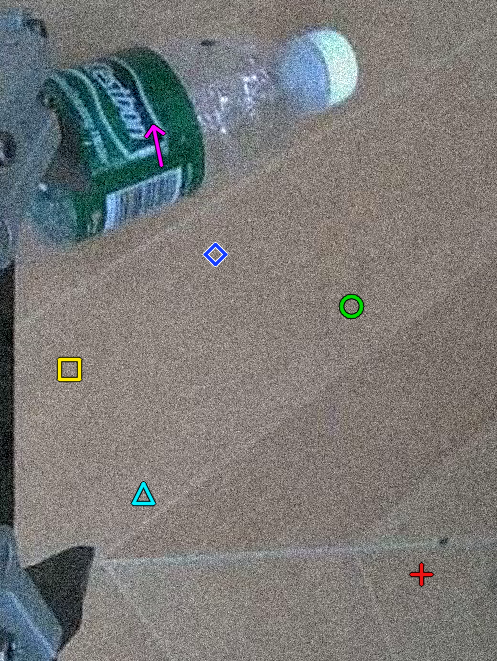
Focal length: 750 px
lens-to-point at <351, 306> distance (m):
0.438
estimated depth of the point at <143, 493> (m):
0.400
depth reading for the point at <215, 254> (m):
0.371
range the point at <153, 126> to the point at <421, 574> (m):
0.461
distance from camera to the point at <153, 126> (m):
0.256
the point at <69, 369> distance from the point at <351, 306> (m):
0.172
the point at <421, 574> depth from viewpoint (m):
0.594
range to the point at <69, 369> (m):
0.347
